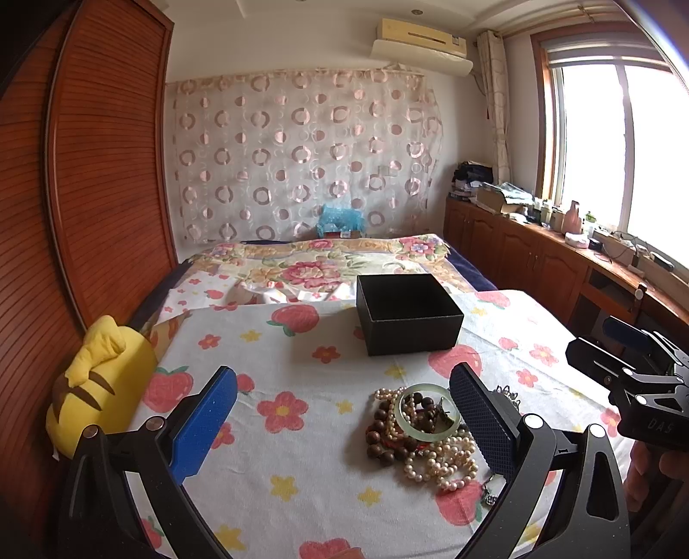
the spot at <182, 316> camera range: 48 cm
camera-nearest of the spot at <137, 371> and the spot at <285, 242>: The spot at <137, 371>
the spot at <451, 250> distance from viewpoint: 144 cm
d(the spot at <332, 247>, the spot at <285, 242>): 29 cm
